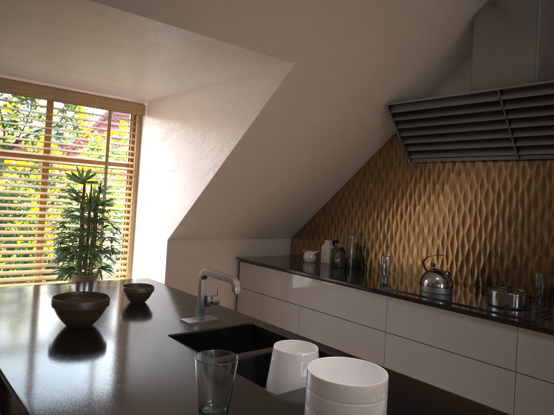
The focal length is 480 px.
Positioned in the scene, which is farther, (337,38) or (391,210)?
(391,210)

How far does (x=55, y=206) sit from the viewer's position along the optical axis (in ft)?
12.0

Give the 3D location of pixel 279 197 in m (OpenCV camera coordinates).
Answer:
(0.02, 0.08, 3.76)

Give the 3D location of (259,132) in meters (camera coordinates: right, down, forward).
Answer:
(-0.11, -0.35, 3.01)

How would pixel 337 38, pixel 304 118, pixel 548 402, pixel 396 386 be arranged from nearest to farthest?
1. pixel 396 386
2. pixel 548 402
3. pixel 337 38
4. pixel 304 118

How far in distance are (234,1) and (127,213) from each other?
2.46m

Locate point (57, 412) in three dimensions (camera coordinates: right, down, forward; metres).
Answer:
(-0.51, 0.52, 1.10)

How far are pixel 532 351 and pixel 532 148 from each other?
1.17m

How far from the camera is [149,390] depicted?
126cm

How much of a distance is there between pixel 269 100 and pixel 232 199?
0.98 meters

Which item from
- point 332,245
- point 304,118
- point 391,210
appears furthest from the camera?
point 332,245

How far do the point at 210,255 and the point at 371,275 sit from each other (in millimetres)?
1298

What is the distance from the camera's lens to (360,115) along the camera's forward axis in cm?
327

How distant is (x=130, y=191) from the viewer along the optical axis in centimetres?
405

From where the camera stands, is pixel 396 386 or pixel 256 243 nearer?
pixel 396 386

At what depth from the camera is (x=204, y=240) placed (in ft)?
12.6

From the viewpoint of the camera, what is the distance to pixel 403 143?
11.1 ft

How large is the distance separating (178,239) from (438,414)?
274 cm

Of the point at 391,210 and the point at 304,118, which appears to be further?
the point at 391,210

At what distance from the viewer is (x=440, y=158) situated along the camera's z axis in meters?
3.26

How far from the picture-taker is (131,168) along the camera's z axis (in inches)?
159

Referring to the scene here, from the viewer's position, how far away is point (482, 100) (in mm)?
2772

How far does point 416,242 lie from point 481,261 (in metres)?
0.49
